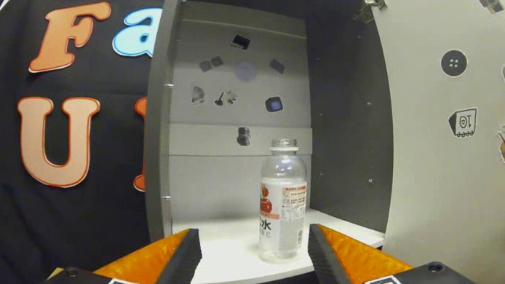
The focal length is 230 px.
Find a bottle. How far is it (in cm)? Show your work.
Location: (283, 189)
Opposite edges: (259, 200), (306, 201)
Size in pixels = √((306 - 259)² + (201 - 200)²) = 47 px
True size ≈ 6.3 cm
Depth = focal length × true size / size in pixels = 230 × 6.3 / 47 = 30.8 cm
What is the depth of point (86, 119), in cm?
56.9
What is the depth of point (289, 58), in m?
0.624
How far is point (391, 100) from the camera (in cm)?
34.7
